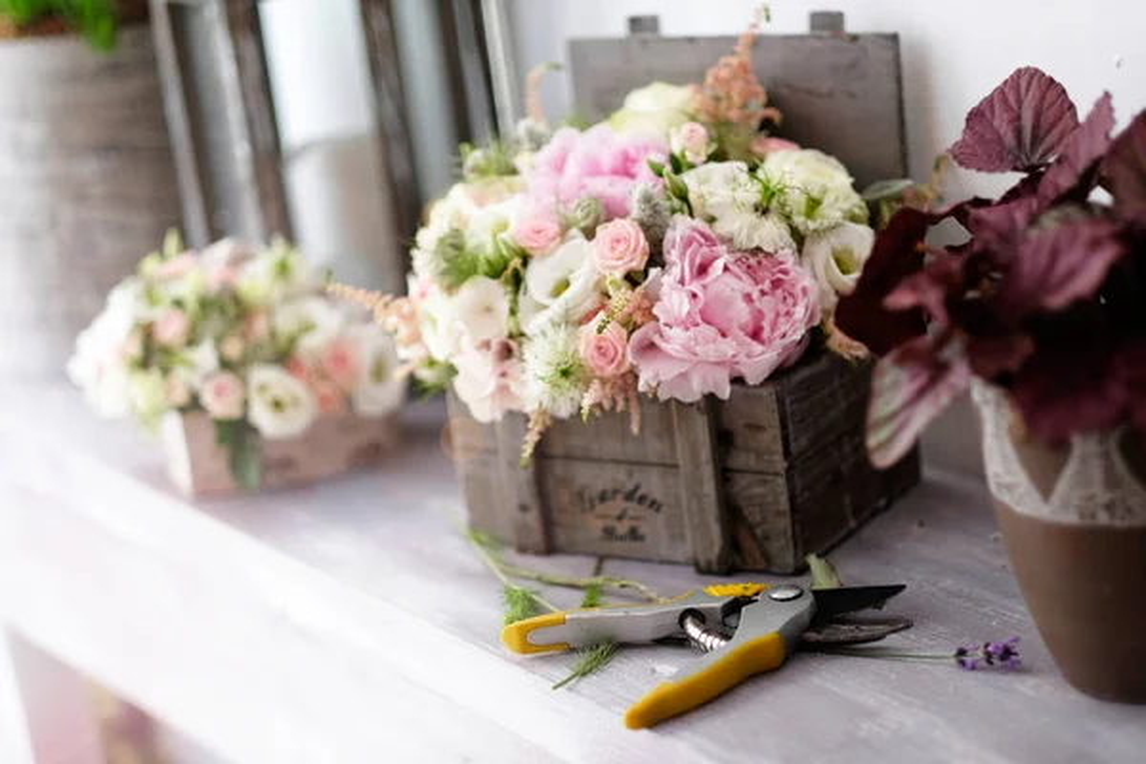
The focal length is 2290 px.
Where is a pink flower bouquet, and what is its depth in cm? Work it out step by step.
Position in the image: (633, 258)
Opposite edges: (392, 327), (854, 193)
Size in pixels = √((854 - 392)² + (327 - 193)²) = 481 px
Physical size ≈ 26.2 cm
Distance = focal length · physical size / size in pixels = 2290 · 26.2 / 481 = 124.7 cm
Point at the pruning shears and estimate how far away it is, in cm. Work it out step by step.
Position in the image: (717, 631)
Opposite edges: (507, 646), (904, 619)
Size in pixels = √((904 - 507)² + (646 - 619)²) = 398 px
Physical size ≈ 20.4 cm
Distance = focal length · physical size / size in pixels = 2290 · 20.4 / 398 = 117.4 cm
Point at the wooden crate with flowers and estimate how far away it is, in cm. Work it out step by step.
Position in the image: (665, 312)
Opposite edges: (562, 549), (784, 41)
Size in pixels = √((784 - 562)² + (549 - 41)²) = 554 px
Physical size ≈ 30.8 cm
Distance = focal length · physical size / size in pixels = 2290 · 30.8 / 554 = 127.3 cm
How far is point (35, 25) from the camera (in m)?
1.665
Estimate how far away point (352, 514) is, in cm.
147.0
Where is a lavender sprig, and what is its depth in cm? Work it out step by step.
Position in the image: (957, 656)
Opposite edges: (816, 648), (1017, 656)
Size in pixels = √((1017 - 816)² + (656 - 648)²) = 201 px
Physical size ≈ 9.9 cm
Distance = focal length · physical size / size in pixels = 2290 · 9.9 / 201 = 112.8 cm
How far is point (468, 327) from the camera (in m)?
1.274
